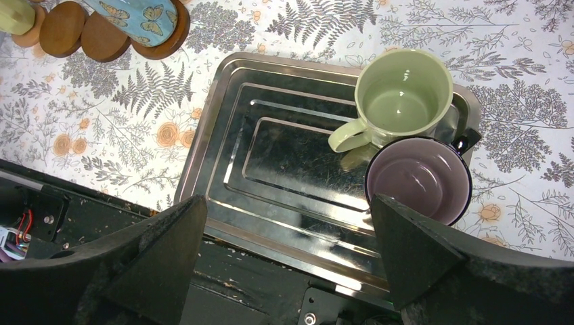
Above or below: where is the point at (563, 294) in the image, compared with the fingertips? Below
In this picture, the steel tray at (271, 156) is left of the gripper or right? Left
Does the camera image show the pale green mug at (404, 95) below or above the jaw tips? Above
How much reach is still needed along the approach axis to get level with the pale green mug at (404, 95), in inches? 8.2 inches
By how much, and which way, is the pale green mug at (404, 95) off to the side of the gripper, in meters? Right by 0.138 meters
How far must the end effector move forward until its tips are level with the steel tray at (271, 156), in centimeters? 18.1 centimeters
